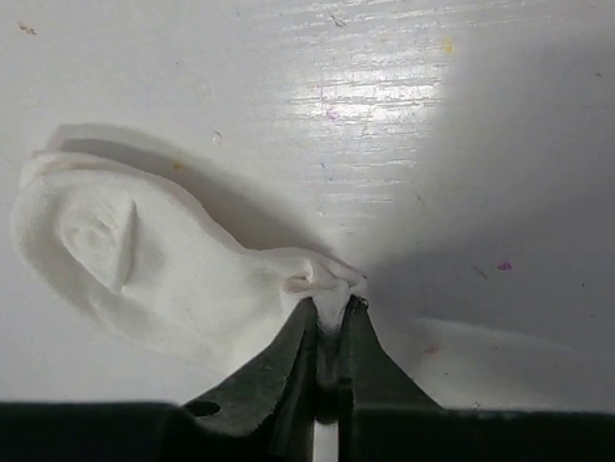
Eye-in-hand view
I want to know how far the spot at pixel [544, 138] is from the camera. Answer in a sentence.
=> The scene depth at the spot at pixel [544, 138] is 0.099 meters.
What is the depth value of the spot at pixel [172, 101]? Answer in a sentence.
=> Judging by eye, the spot at pixel [172, 101] is 0.142 meters from the camera.
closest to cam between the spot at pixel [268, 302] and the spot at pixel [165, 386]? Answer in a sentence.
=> When the spot at pixel [268, 302] and the spot at pixel [165, 386] are compared by distance to the camera, the closer is the spot at pixel [268, 302].
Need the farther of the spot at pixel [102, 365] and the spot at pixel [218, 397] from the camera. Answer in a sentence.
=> Of the spot at pixel [102, 365] and the spot at pixel [218, 397], the more remote from the camera is the spot at pixel [102, 365].
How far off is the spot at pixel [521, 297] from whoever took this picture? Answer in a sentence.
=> From the lens, the spot at pixel [521, 297] is about 0.124 meters away.
